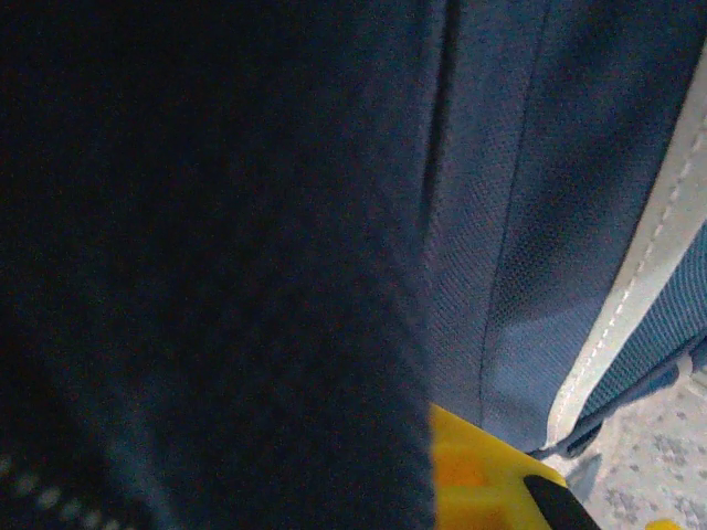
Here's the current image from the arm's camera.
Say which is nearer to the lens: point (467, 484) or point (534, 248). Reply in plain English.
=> In the depth comparison of point (467, 484) and point (534, 248), the closer one is point (467, 484).
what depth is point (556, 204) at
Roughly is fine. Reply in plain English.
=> The z-distance from the camera to point (556, 204) is 135 mm.
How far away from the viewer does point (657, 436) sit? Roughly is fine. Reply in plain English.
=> The distance from the camera to point (657, 436) is 702 mm.
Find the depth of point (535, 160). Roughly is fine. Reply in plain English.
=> From the viewpoint of this photo, point (535, 160) is 126 mm away.
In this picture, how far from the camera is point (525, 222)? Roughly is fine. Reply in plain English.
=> Point (525, 222) has a depth from the camera of 135 mm.
